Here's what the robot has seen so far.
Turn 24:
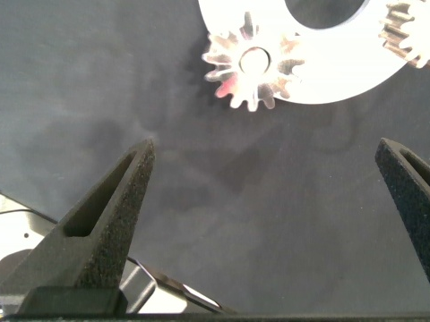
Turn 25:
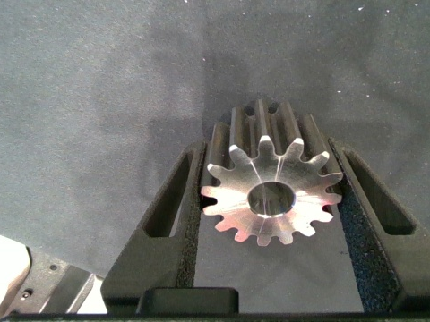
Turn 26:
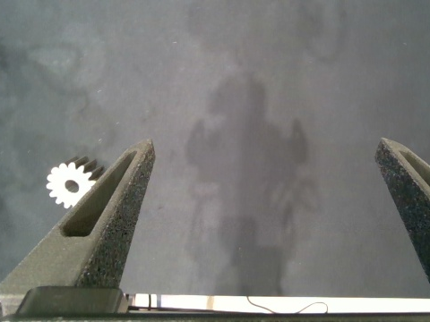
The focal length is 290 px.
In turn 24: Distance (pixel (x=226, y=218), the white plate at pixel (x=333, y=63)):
15.1 cm
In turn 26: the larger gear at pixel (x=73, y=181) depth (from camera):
32.0 cm
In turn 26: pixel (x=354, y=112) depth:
30.6 cm
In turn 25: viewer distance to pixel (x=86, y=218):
17.6 cm
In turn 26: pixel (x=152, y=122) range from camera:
32.2 cm
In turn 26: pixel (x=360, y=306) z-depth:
37.2 cm
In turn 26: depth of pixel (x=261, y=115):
31.3 cm
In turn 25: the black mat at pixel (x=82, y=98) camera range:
13.2 cm
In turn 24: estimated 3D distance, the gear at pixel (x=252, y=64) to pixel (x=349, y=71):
7.0 cm
